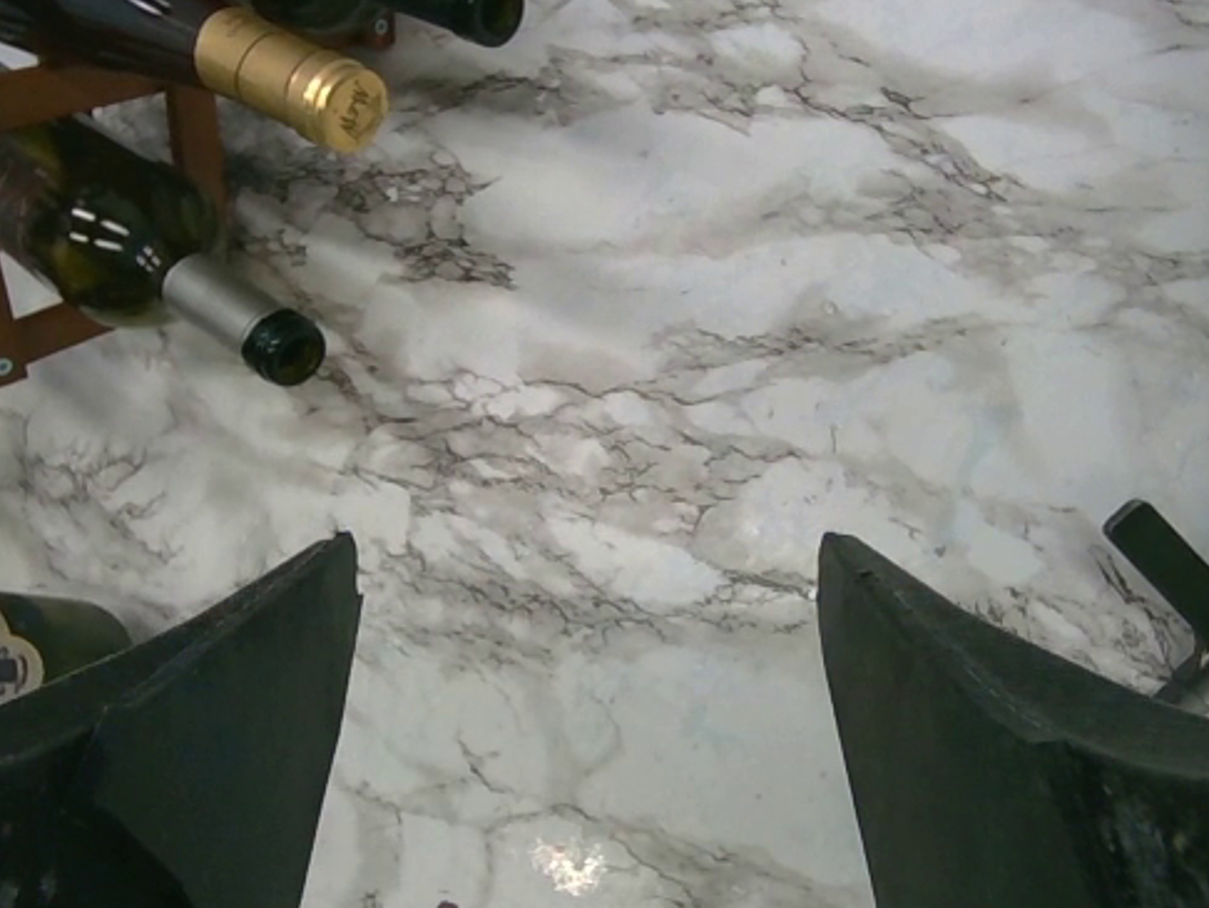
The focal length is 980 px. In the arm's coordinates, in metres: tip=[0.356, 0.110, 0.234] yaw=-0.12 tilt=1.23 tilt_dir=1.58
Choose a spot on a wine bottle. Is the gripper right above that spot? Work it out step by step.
Wine bottle: at (103, 220)
Where the gripper would land: (828, 677)
Error right in the image ≈ -0.261 m
Error up in the image ≈ 0.183 m
Image right, in the arm's axes = (cos(yaw), sin(yaw)) = (cos(-0.12), sin(-0.12)) = (0.993, -0.120)
Image up, in the arm's axes = (-sin(yaw), cos(yaw)) = (0.120, 0.993)
Move = error right × image right + error up × image up = -0.261 × (0.993, -0.120) + 0.183 × (0.120, 0.993) = (-0.237, 0.213) m
New position = tip + move = (0.356, 0.110) + (-0.237, 0.213) = (0.119, 0.323) m
Distance to move = √((-0.237)² + 0.213²) = 0.319 m
Lined up (within 0.02 m)? 0.319 ≥ 0.02, so no
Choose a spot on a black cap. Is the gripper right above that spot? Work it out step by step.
Black cap: at (284, 349)
Where the gripper would land: (828, 677)
Error right in the image ≈ -0.176 m
Error up in the image ≈ 0.119 m
Image right, in the arm's axes = (cos(yaw), sin(yaw)) = (cos(-0.12), sin(-0.12)) = (0.993, -0.120)
Image up, in the arm's axes = (-sin(yaw), cos(yaw)) = (0.120, 0.993)
Move = error right × image right + error up × image up = -0.176 × (0.993, -0.120) + 0.119 × (0.120, 0.993) = (-0.160, 0.139) m
New position = tip + move = (0.356, 0.110) + (-0.160, 0.139) = (0.196, 0.249) m
Distance to move = √((-0.160)² + 0.139²) = 0.212 m
Lined up (within 0.02 m)? 0.212 ≥ 0.02, so no
